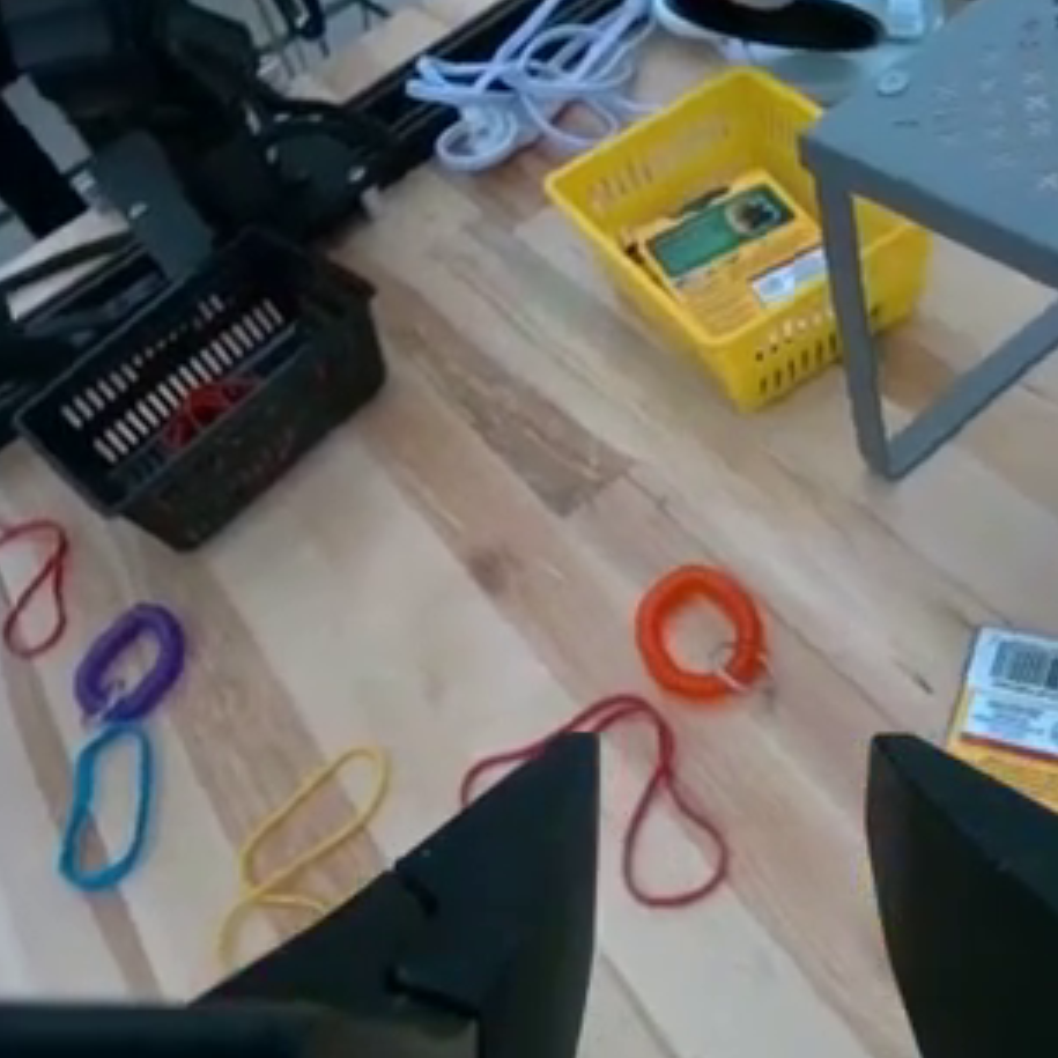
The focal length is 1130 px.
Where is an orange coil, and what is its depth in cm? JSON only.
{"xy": [692, 581], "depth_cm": 42.9}
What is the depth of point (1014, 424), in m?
0.433
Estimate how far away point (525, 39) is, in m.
0.648
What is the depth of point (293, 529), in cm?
51.2
